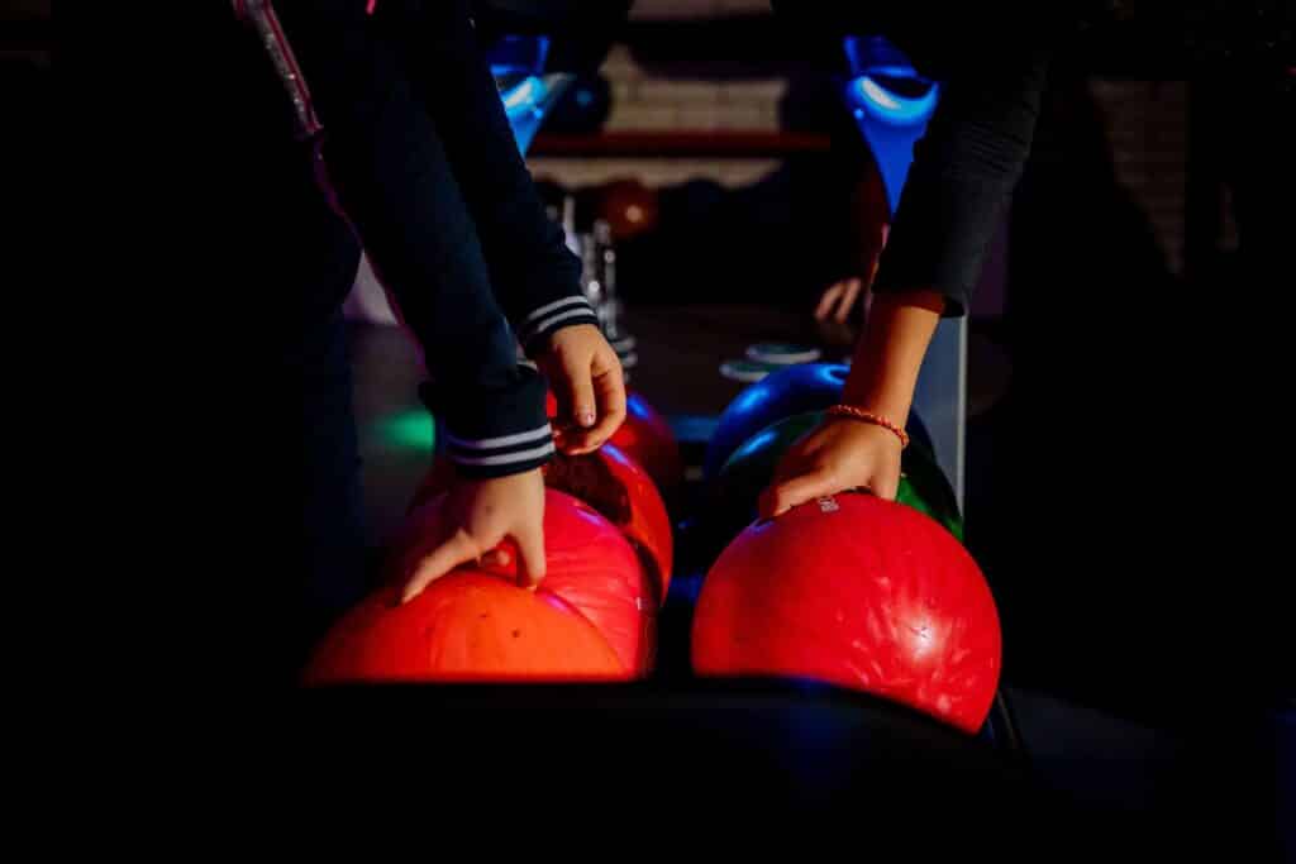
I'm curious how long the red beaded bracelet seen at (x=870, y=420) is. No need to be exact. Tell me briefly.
I make the red beaded bracelet seen at (x=870, y=420) about 6 cm.
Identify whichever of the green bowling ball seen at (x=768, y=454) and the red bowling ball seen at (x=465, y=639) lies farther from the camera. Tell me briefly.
The green bowling ball is further away.
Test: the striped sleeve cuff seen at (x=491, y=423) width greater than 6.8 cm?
yes
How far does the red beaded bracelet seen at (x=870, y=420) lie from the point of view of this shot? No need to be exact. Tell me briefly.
That's 136 cm.
